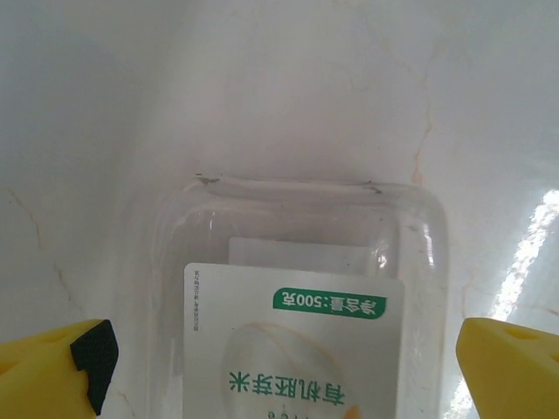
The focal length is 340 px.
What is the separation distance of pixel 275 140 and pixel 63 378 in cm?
10.5

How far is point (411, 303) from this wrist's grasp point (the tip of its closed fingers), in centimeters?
6.9

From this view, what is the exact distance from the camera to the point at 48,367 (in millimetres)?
69

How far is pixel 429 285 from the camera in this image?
0.452 ft

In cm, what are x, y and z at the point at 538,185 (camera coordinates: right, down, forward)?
(10.0, -0.9, 13.1)

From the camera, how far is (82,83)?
0.498ft

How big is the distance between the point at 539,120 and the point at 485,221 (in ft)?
0.141

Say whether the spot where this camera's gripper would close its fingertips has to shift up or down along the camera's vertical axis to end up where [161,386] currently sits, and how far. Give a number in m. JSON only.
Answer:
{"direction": "down", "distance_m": 0.045}

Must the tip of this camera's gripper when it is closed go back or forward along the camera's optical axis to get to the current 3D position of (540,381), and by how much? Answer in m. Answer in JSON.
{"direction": "back", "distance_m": 0.029}

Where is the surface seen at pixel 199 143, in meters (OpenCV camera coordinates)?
(-0.034, -0.028, 0.147)

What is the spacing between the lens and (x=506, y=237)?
133 mm

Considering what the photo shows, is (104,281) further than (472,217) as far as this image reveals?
Yes

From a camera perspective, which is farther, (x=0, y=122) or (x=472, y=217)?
(x=0, y=122)

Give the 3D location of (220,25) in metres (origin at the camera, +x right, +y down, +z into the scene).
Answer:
(-0.025, -0.077, 0.143)

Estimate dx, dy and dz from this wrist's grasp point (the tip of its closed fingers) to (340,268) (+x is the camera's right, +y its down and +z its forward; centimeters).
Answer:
(2.3, -1.0, 4.8)

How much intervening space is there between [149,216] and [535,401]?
140 millimetres

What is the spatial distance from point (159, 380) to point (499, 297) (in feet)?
0.487

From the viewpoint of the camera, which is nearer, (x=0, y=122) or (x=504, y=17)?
(x=504, y=17)

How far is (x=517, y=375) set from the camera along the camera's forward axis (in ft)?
0.234

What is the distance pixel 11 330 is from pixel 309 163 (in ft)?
0.524

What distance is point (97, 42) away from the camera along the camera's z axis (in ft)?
0.492

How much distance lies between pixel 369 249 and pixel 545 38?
0.103m

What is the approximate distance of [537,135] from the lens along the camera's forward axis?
5.12 inches

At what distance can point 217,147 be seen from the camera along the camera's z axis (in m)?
0.146

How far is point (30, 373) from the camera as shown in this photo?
0.212 feet
